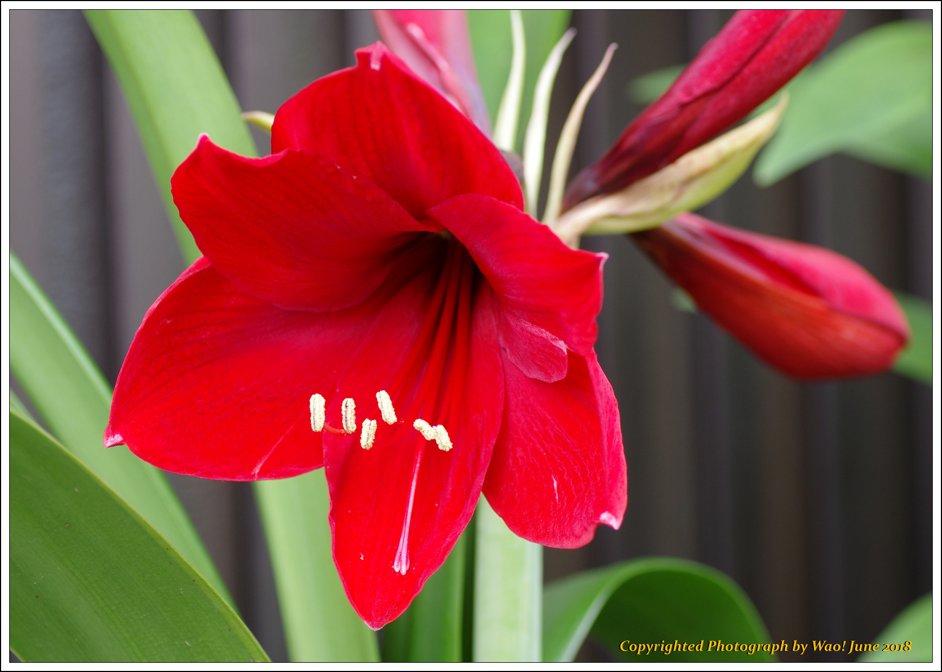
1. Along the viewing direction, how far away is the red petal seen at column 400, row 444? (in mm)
approx. 187 mm
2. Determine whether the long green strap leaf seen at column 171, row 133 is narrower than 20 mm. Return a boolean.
false
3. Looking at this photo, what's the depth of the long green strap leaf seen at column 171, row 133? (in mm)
approx. 226 mm
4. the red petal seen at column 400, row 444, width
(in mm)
approx. 38 mm
